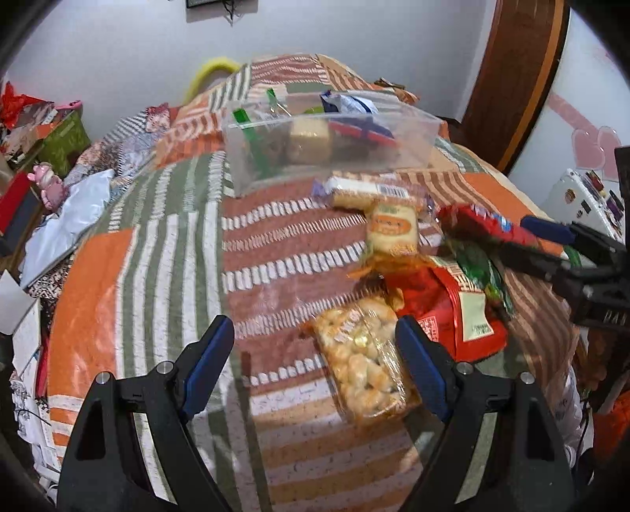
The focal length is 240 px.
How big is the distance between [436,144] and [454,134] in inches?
80.93

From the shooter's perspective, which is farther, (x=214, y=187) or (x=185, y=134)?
(x=185, y=134)

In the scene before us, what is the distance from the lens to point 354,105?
24.5cm

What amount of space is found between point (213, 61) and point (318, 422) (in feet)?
5.39

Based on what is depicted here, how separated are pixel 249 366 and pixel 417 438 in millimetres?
114

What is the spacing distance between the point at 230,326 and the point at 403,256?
10.3cm

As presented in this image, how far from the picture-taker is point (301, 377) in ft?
0.46

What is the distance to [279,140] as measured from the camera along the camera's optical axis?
0.21 metres

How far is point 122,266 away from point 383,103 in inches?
16.69

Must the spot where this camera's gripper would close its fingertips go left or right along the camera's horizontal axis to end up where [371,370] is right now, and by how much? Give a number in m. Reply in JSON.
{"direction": "right", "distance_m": 0.028}

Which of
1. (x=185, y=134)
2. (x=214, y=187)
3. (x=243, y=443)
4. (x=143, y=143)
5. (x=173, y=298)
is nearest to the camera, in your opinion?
(x=243, y=443)

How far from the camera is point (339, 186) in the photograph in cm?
21.6

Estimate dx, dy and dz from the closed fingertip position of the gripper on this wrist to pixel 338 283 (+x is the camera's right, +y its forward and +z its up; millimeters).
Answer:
(16, 45, 14)

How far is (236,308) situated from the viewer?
16.1cm

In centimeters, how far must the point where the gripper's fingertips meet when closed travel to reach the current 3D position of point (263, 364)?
5.0

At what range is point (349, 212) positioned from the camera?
0.23 metres

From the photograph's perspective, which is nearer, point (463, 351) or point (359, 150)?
point (463, 351)

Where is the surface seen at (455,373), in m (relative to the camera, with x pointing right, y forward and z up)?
(0.048, 0.066, -0.041)

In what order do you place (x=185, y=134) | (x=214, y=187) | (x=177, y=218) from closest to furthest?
(x=177, y=218), (x=214, y=187), (x=185, y=134)

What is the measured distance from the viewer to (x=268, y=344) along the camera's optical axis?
14.9cm

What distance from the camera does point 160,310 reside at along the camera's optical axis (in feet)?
0.51

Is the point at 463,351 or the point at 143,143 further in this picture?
the point at 143,143

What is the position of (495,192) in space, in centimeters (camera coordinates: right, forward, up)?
(26.6, 27.8, 9.2)

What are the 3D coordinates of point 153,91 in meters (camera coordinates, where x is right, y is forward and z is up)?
(-1.004, 0.985, 1.002)

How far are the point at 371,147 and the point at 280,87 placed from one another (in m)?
0.35

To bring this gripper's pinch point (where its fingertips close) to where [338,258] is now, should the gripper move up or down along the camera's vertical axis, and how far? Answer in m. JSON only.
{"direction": "up", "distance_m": 0.031}

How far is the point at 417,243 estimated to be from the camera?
0.15 metres
